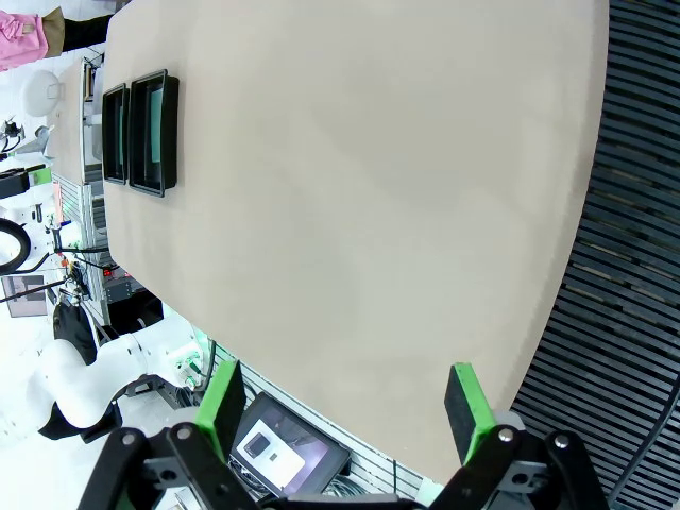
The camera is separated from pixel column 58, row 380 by 63.5 centimetres.
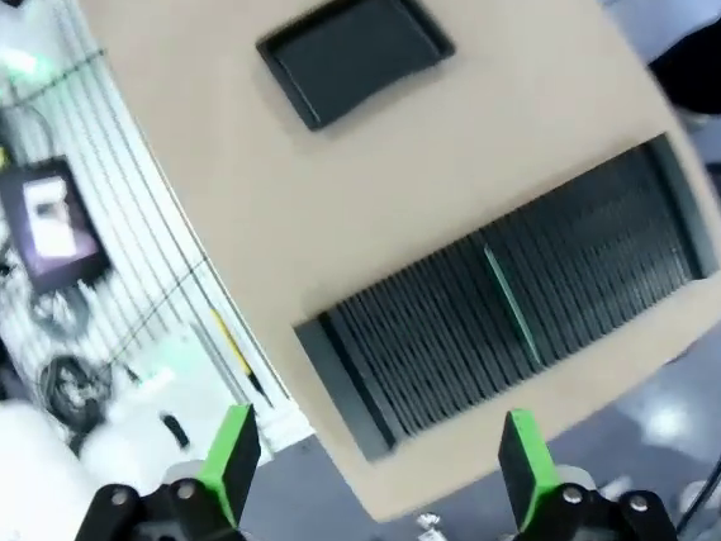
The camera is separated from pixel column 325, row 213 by 50.7 centimetres.
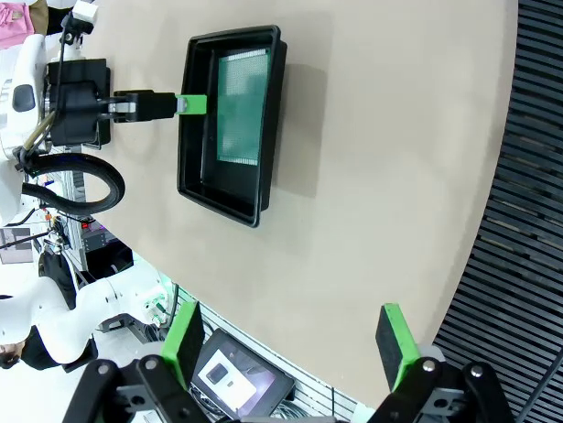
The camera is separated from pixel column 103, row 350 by 284.9 centimetres.
